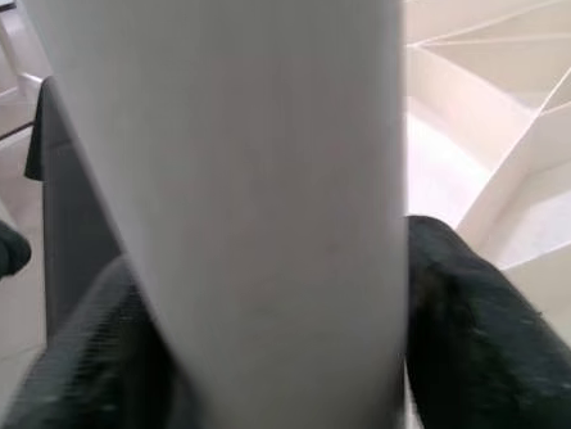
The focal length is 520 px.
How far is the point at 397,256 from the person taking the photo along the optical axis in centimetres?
6.3

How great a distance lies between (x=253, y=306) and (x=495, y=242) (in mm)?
189

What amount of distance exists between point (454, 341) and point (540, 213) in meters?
0.192

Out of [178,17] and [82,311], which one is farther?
[82,311]

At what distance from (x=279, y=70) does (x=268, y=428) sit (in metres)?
0.046

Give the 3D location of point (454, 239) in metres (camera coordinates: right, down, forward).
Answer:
(0.026, 0.004, 0.082)

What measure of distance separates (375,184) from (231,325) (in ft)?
0.074

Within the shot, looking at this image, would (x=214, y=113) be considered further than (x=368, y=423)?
No

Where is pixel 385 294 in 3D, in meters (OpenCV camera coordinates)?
(0.012, 0.010, 0.064)

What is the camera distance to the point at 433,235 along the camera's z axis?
0.266 feet

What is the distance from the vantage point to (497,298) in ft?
0.222

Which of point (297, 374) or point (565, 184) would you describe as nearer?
point (297, 374)

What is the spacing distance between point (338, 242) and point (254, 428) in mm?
31

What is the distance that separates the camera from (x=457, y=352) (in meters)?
0.066

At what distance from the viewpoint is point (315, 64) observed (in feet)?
0.168

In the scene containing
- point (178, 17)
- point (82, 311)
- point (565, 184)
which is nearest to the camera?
point (178, 17)

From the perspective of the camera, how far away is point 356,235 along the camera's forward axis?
5.6 centimetres

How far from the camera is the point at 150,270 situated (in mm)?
59

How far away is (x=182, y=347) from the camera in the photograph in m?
0.064

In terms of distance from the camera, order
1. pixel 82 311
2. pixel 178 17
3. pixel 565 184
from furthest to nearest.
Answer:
pixel 565 184, pixel 82 311, pixel 178 17

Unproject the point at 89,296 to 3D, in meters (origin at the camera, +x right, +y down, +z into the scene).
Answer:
(-0.028, 0.011, 0.071)

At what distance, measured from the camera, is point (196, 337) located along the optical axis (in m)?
0.062
